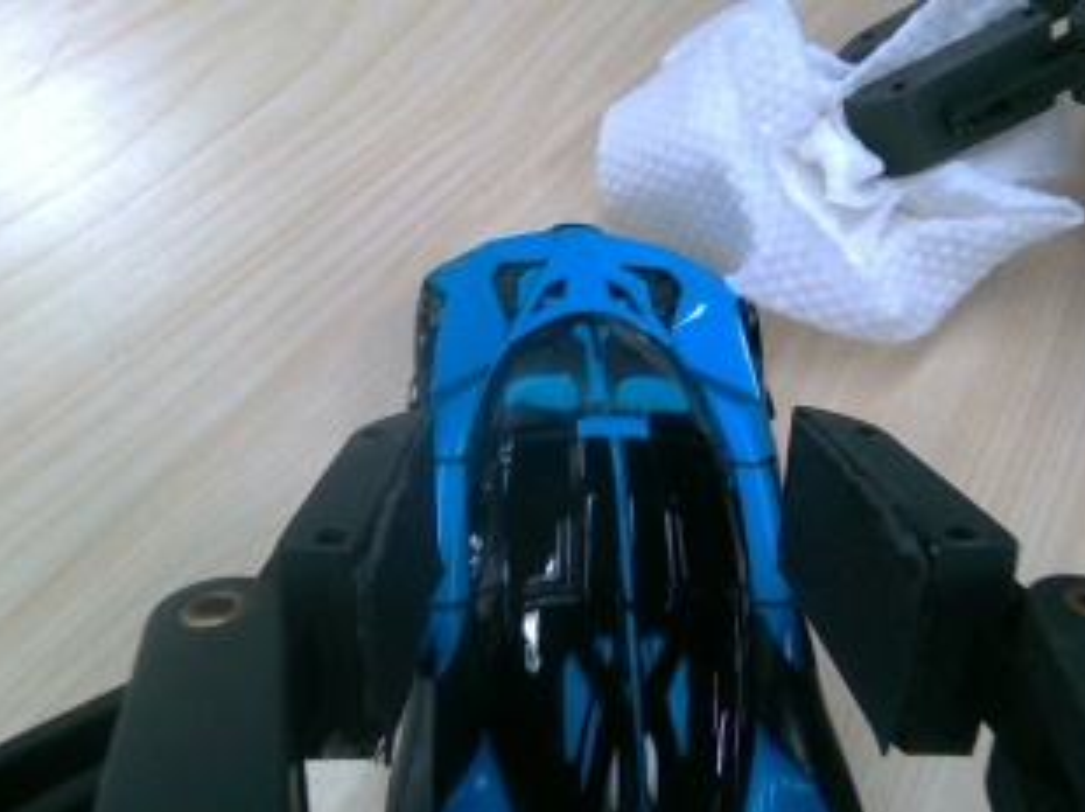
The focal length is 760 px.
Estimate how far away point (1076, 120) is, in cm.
23.0
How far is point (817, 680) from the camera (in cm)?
11.4
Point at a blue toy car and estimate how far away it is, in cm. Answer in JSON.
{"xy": [617, 719], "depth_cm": 10.3}
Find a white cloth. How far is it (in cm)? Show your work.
Location: (743, 180)
Edge pixels: (600, 171), (1058, 171)
Size in the image = 1058 - 600 = 458 px
Actual size ~ 10.8 cm
Distance from the camera = focal length * actual size / size in the image = 760 * 10.8 / 458 = 17.9 cm
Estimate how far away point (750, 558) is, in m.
0.12
